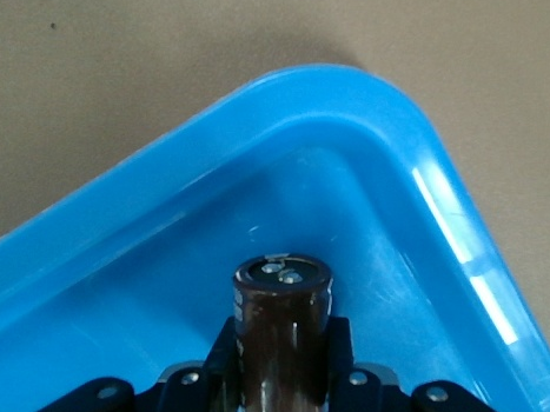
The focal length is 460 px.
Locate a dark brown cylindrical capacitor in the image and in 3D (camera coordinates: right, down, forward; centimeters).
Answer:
[279, 331], at (0.2, 3.5, 13.1)

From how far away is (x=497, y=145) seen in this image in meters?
0.15

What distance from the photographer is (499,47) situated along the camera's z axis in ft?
0.46

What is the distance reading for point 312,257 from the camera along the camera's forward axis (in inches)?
6.17

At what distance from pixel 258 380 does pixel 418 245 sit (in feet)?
0.21

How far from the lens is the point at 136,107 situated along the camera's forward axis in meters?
0.15

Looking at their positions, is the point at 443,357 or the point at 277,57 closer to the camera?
the point at 277,57

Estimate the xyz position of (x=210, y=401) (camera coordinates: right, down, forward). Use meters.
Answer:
(-0.015, 0.047, 0.113)

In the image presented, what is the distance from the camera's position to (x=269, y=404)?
137 mm

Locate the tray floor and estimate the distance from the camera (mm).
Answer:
[329, 212], 153 mm

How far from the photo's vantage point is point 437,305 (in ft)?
0.51

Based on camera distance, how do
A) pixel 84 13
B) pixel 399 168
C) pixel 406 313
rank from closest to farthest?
pixel 399 168 → pixel 84 13 → pixel 406 313

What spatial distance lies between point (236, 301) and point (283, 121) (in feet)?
0.18

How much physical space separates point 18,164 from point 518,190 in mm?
168

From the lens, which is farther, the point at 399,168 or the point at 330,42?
the point at 330,42

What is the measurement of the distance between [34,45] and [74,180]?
0.04 m

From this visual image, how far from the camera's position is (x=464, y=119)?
0.15m

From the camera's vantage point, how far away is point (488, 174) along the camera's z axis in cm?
15.1

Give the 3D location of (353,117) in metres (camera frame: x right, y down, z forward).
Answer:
(0.020, -0.023, 0.115)
